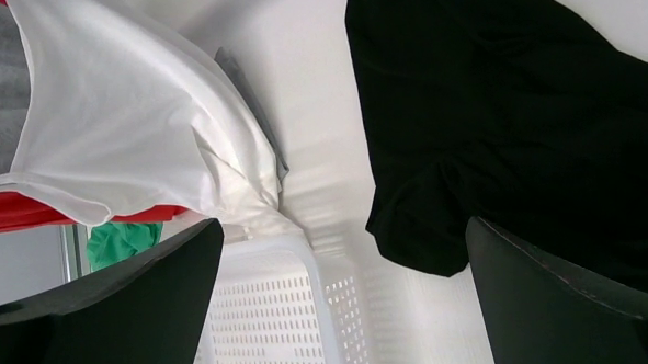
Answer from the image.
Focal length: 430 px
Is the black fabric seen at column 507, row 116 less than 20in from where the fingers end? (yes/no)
yes
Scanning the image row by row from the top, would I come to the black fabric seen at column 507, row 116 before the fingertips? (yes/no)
yes
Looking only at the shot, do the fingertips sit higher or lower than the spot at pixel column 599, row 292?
higher
